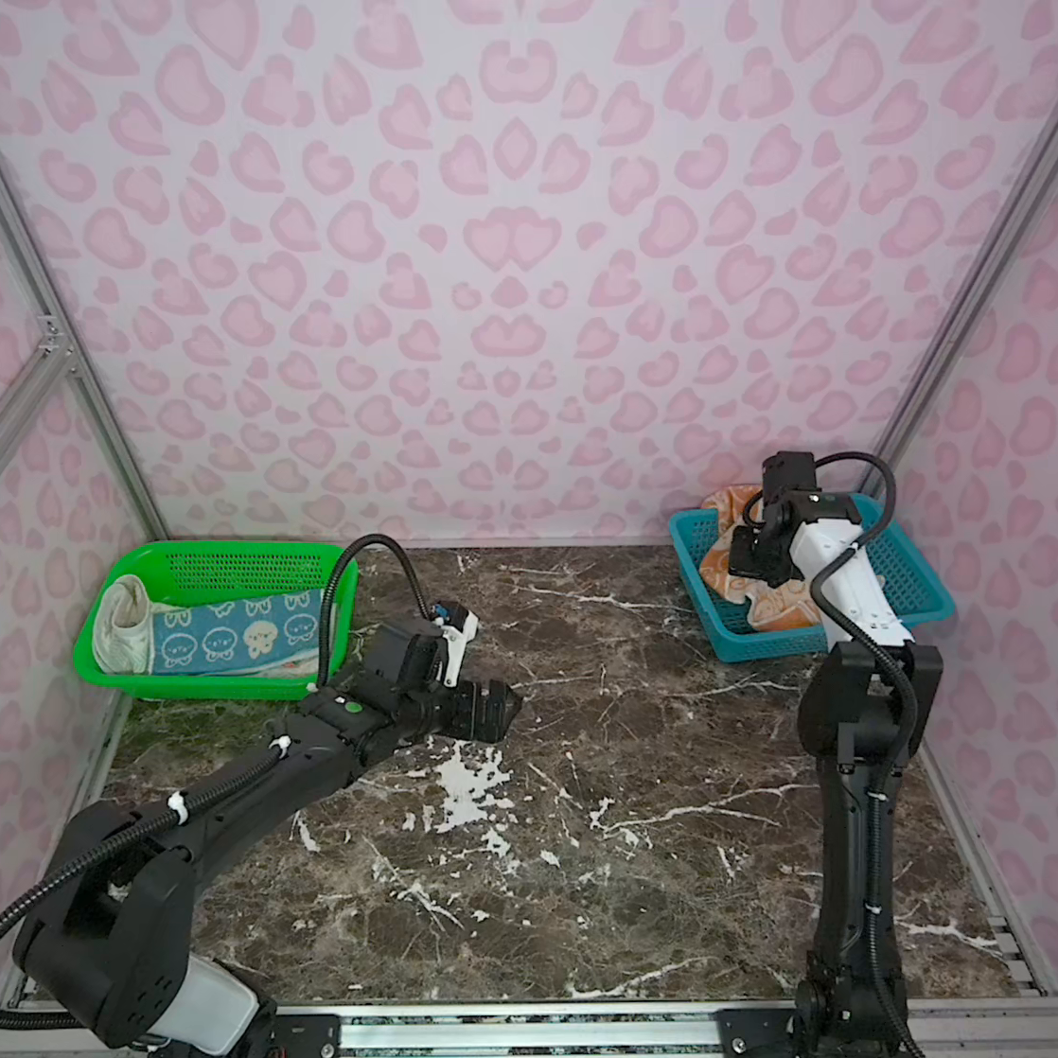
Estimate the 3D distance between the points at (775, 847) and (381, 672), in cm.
57.6
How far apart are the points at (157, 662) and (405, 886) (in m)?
0.479
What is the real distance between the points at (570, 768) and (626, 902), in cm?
18.3
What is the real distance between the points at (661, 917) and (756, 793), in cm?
21.9
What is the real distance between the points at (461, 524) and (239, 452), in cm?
38.2
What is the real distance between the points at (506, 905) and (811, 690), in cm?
42.9
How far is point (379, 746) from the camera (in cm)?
62.8
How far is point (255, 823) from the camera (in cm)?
52.0
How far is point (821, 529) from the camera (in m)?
0.769
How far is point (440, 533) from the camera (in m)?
1.253
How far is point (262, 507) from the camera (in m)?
1.208
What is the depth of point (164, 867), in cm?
43.8
